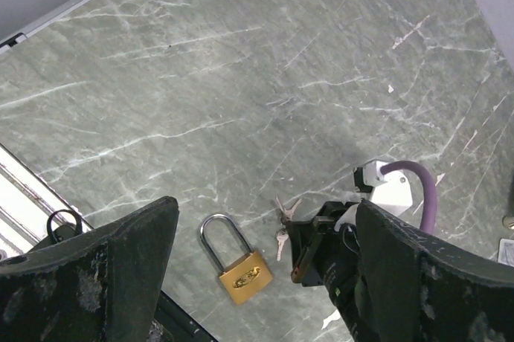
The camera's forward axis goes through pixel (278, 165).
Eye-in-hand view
Where does the steel shackle lie, in centimeters, relative to the point between the gripper's closed fingertips? Use camera axes x forward, y left, z up.
[24.6, 6.9, -4.5]
Estimate the small silver key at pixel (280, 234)'s position minus the fingertip point, component-wise along the camera axes x forward, y left, z up, in centimeters.
[28.5, -0.9, -7.6]
from the fingertips to the small padlock, what's the x, y, z offset in centimeters? axes are x forward, y left, z up.
[25.0, 3.5, -12.1]
